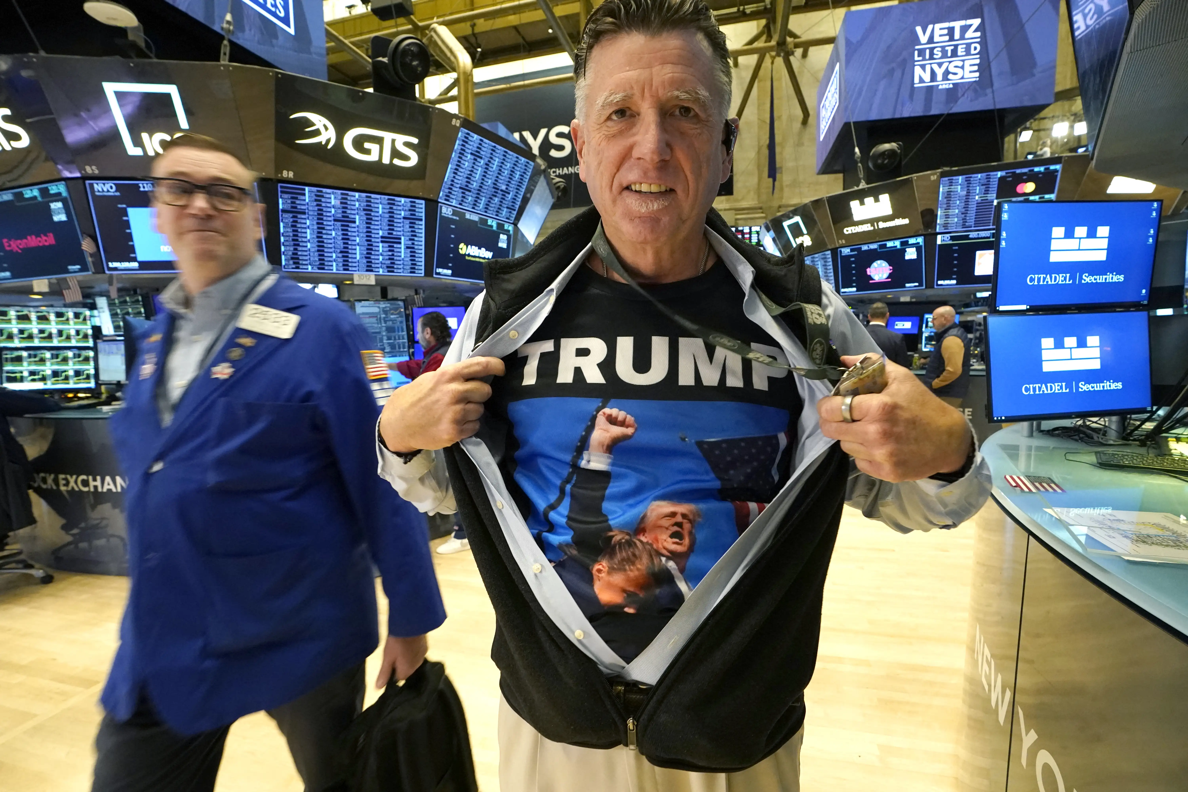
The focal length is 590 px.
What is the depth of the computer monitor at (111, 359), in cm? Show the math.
Opposite edges: (110, 340), (112, 383)
Actual size ≈ 38.7 cm
Size in pixels = √((112 - 110)² + (383 - 340)²) = 43 px
Distance from the camera = focal length · actual size / size in pixels = 590 · 38.7 / 43 = 531.0 cm
